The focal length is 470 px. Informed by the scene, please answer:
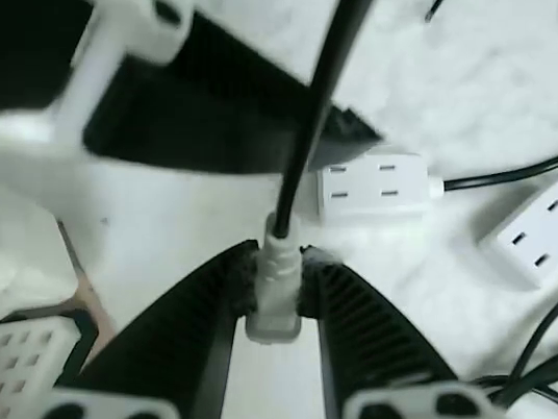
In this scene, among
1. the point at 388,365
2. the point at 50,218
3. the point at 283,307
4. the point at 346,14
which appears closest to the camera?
the point at 346,14

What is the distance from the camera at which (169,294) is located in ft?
0.372

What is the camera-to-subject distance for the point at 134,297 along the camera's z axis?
0.705 ft

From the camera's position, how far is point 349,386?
0.084 metres

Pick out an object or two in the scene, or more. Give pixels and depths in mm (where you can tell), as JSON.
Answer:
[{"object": "black cord", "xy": [324, 74]}, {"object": "white plug", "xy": [272, 306], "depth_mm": 125}]

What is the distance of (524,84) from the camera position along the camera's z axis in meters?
0.241

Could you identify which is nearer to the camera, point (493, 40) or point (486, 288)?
point (486, 288)

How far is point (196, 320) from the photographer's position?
4.08 inches

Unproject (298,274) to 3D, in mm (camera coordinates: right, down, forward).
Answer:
(5, 17, 121)

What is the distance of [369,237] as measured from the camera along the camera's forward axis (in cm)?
21.8

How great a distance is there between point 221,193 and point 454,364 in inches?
5.04

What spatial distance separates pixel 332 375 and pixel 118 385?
38 mm

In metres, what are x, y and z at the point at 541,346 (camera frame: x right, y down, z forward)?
(0.110, 0.057, 0.199)

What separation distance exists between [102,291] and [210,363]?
0.142 meters

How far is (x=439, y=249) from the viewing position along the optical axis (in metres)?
0.215

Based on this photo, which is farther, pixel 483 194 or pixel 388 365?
pixel 483 194

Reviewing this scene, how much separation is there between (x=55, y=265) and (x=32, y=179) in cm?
6.3

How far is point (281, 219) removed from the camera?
0.361ft
